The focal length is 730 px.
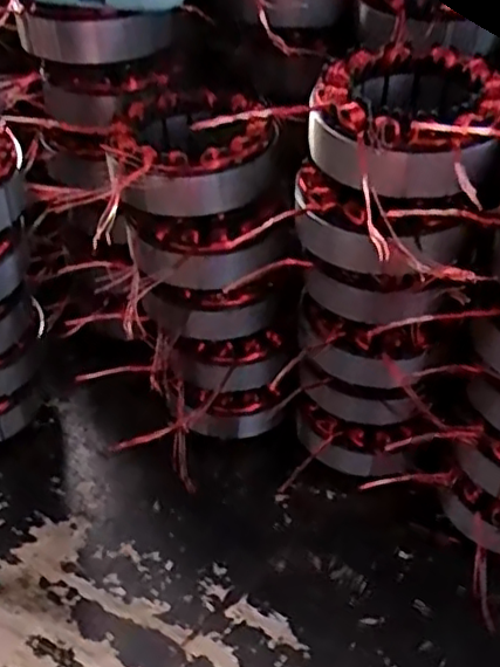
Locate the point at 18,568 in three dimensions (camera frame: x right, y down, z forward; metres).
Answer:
(-0.130, 0.131, 0.395)

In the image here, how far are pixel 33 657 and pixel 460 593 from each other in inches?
8.97

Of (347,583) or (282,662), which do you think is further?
(347,583)

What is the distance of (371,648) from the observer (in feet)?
1.195

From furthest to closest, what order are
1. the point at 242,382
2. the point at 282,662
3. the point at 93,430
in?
the point at 93,430 → the point at 242,382 → the point at 282,662

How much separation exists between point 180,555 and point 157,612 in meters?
0.038

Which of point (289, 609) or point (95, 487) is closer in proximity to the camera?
point (289, 609)

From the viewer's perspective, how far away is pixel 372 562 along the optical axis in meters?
0.404

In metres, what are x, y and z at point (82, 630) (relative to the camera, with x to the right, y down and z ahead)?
(-0.088, 0.155, 0.367)

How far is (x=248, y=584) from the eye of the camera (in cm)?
39.2

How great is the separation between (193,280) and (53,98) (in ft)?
0.508

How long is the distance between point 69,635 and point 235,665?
0.288ft

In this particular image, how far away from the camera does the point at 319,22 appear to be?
0.442 m

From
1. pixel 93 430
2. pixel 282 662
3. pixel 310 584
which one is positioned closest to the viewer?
pixel 282 662

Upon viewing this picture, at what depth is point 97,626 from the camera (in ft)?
1.212

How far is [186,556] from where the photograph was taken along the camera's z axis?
0.406 metres

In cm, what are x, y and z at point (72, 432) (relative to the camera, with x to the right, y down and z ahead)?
(-11.7, 6.6, 47.4)

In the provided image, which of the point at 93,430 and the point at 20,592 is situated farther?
the point at 93,430

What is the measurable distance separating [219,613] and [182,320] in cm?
15.9

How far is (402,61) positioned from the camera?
35.6cm

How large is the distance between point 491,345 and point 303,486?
15.1 cm

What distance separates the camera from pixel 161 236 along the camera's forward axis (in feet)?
1.245

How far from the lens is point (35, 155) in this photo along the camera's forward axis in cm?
45.4
